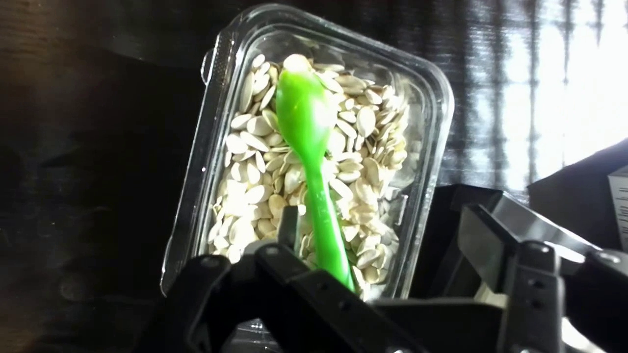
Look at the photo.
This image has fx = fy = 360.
Can you see whether the spot at x=257, y=155 or the spot at x=516, y=261 is farther from the camera? the spot at x=257, y=155
Can you see whether the spot at x=550, y=165 or the seeds @ x=363, y=196 is farther from the camera? the spot at x=550, y=165
Can you see whether the spot at x=560, y=78 or the spoon @ x=320, y=196 is farther from the camera? the spot at x=560, y=78
The spot at x=416, y=84 — depth? approximately 224 mm
Need depth of the spot at x=39, y=306 from the camera. approximately 222 mm
Please report the distance between the lens and the spot at x=169, y=104. approximately 233 mm
